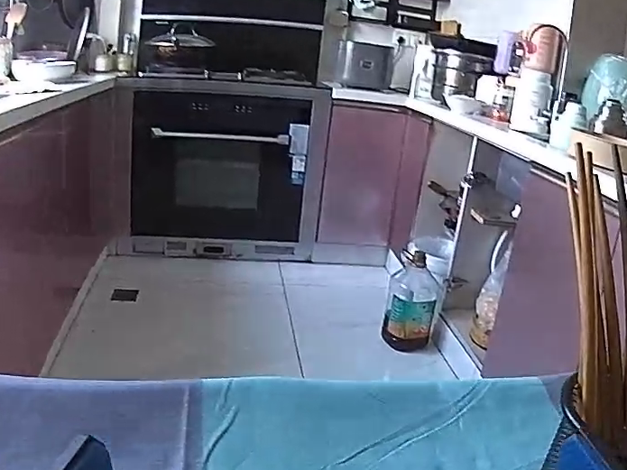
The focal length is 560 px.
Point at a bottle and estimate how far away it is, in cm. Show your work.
Pixel: (415, 286)
Opposite edges: (404, 351), (420, 250)
Size in pixels = √((420 − 404)² + (351 − 250)²) = 102 px
True size ≈ 34.8 cm
Distance from the camera = focal length × true size ÷ size in pixels = 560 × 34.8 ÷ 102 = 191.1 cm
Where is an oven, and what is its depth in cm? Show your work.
Pixel: (225, 155)
Opposite edges: (131, 163), (322, 173)
Size in pixels = √((322 − 131)² + (173 − 163)²) = 191 px
True size ≈ 81.8 cm
Distance from the camera = focal length × true size ÷ size in pixels = 560 × 81.8 ÷ 191 = 239.8 cm
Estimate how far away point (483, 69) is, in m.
1.963
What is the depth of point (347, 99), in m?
2.236
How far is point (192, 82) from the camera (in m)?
2.111
